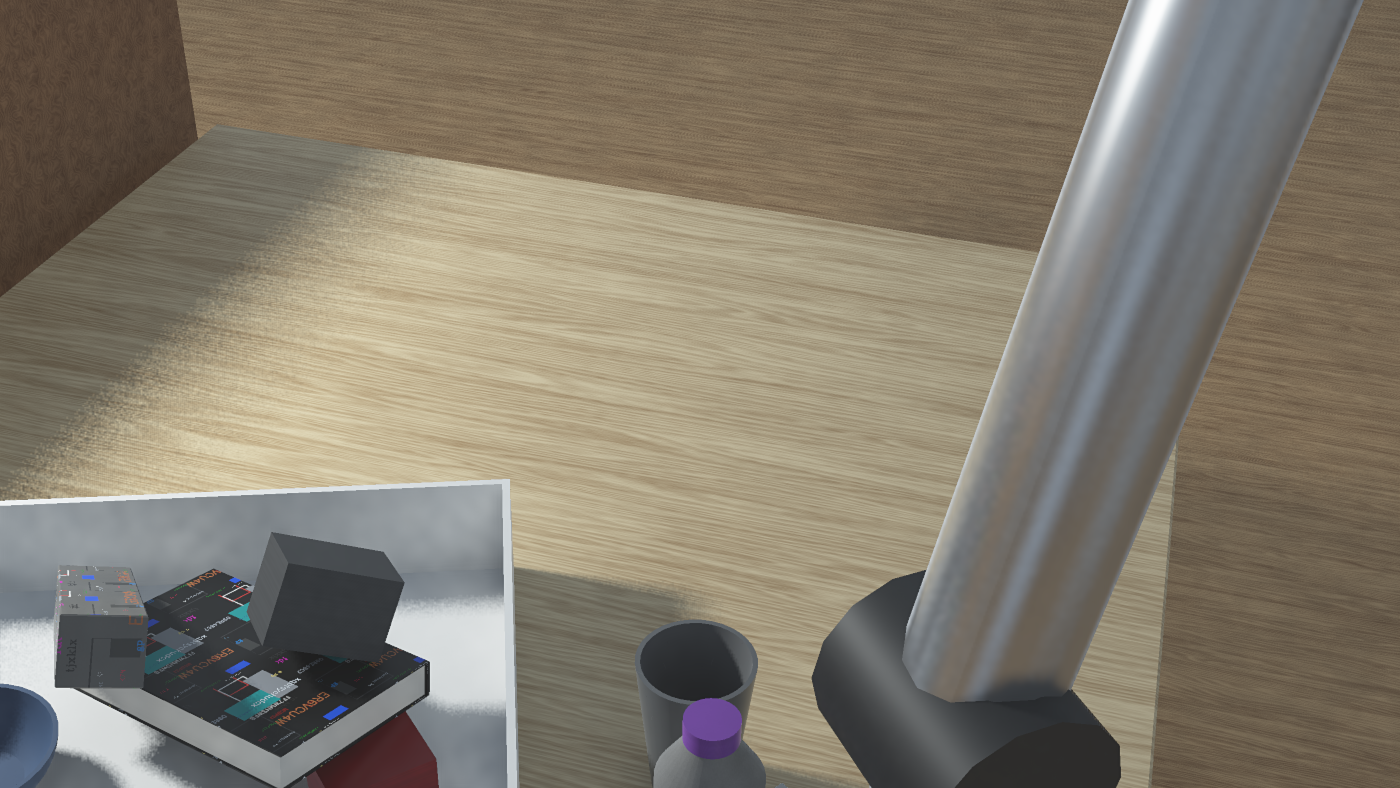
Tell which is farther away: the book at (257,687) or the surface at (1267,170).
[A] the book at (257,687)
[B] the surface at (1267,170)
A
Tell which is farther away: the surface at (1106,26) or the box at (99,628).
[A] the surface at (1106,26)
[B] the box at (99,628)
A
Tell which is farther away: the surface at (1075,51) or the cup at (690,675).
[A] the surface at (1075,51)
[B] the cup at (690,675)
A
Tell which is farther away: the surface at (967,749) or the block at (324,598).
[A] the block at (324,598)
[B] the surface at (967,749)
A
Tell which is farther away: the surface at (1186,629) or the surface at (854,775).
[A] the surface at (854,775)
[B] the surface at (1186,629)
B
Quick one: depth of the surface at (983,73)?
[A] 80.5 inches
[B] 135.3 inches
B
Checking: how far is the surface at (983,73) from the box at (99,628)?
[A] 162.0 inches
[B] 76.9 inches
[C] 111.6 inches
C
